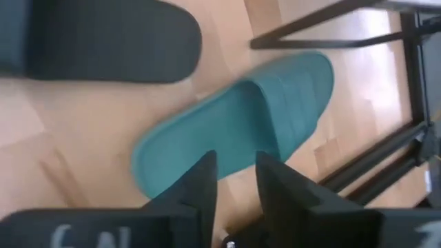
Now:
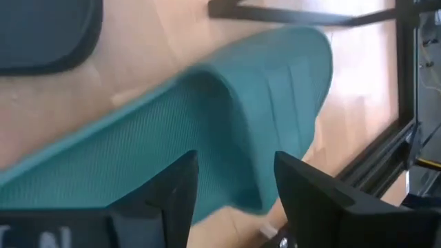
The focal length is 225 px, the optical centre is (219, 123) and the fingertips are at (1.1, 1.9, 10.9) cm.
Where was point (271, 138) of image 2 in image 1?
[286, 123]
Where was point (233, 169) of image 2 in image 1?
[264, 138]
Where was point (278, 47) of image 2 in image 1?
[293, 67]
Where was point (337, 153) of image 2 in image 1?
[350, 144]
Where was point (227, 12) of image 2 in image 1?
[263, 45]
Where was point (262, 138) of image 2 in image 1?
[280, 122]
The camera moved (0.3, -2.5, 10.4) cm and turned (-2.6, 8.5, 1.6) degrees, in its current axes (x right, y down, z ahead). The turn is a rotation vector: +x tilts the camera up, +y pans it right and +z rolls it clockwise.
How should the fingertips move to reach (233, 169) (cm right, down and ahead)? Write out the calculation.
Match in image 1: (264, 138)
Lens distortion: small
With the camera's turn undone = (264, 138) rotated by (2.6, -8.5, -1.6) degrees = (230, 127)
Disparity in y = 127 - 169 = -42 px
Pixels from centre = 127 - 123 = 4 px
Depth = (focal length × move down - pixels from centre × move ahead) / disparity = (225 × (-2.5) - 4 × 10.4) / (-42) = (-562.5 - 41.6) / (-42) = -604.1 / (-42) = 14.4 cm
Right of the camera = (x - centre x) × depth / focal length = (233 - 219) × 14.4 / 225 = 0.9 cm
Down from the camera = (y - centre y) × depth / focal length = (169 - 123) × 14.4 / 225 = 2.9 cm
Offset = (right, down, depth) - fingertips = (0.9, 2.9, 14.4) - (1.1, 1.9, 10.9) = (-0.2, 1.0, 3.5) cm
Is that point where the fingertips would close? no
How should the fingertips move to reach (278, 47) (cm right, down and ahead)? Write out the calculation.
Match in image 1: (293, 67)
Lens distortion: small
With the camera's turn undone = (293, 67) rotated by (2.6, -8.5, -1.6) degrees = (256, 57)
Disparity in x = 256 - 278 = -22 px
Pixels from centre = 256 - 219 = 37 px
Depth = (focal length × move right - pixels from centre × move ahead) / disparity = (225 × 0.3 - 37 × 10.4) / (-22) = (67.5 - 384.8) / (-22) = -317.3 / (-22) = 14.4 cm
Right of the camera = (x - centre x) × depth / focal length = (278 - 219) × 14.4 / 225 = 3.8 cm
Down from the camera = (y - centre y) × depth / focal length = (47 - 123) × 14.4 / 225 = -4.9 cm
Offset = (right, down, depth) - fingertips = (3.8, -4.9, 14.4) - (1.1, 1.9, 10.9) = (2.7, -6.8, 3.5) cm
Is that point where the fingertips would close? no
